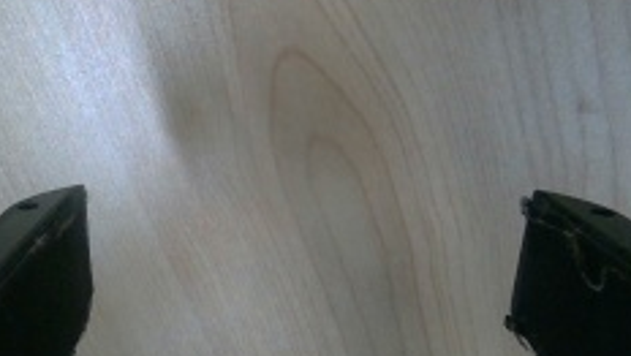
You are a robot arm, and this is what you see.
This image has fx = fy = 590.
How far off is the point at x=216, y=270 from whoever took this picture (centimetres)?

Approximately 15.2 cm.

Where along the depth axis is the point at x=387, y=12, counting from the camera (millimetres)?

Estimated at 136 mm.

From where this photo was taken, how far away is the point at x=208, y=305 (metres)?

Somewhere near 0.155 m.

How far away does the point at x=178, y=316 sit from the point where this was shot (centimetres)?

That's 15.5 cm.

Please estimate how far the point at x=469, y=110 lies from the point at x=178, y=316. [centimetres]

Around 9.0 cm, point to point.

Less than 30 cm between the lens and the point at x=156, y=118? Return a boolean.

True

